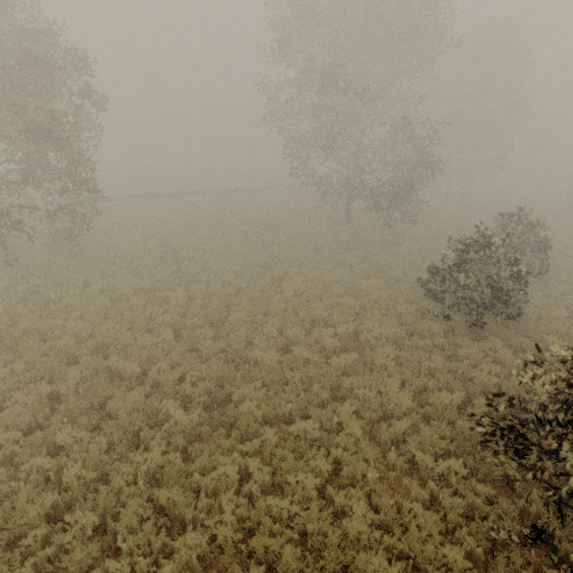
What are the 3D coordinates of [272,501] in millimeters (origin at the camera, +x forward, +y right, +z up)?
(7618, -192, -3554)

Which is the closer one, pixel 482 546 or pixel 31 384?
pixel 482 546

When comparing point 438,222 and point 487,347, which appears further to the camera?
point 438,222

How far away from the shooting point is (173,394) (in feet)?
36.3

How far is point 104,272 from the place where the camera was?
20.4 meters

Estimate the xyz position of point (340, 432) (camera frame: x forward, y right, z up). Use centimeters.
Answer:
(1005, 127, -324)

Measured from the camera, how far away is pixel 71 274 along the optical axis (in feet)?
62.4

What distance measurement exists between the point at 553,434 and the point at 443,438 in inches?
147

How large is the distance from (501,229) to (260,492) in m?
17.9

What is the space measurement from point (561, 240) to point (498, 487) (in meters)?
27.2

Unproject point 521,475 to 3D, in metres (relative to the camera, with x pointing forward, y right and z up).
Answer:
(8.35, 4.52, -3.59)

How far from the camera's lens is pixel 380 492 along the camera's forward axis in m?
8.10

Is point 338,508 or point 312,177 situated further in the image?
point 312,177

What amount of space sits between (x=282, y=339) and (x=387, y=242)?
1457cm

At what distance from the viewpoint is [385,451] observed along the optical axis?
9604mm

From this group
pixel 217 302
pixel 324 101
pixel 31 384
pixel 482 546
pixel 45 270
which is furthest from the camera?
pixel 324 101

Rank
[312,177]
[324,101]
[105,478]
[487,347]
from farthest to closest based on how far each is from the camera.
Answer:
[312,177] > [324,101] > [487,347] > [105,478]

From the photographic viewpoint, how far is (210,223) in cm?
3053

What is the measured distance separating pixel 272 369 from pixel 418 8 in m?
25.2

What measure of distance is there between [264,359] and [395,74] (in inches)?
918

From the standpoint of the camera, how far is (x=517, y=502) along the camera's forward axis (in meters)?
7.94

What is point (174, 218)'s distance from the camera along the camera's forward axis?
107ft

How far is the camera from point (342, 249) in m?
25.1
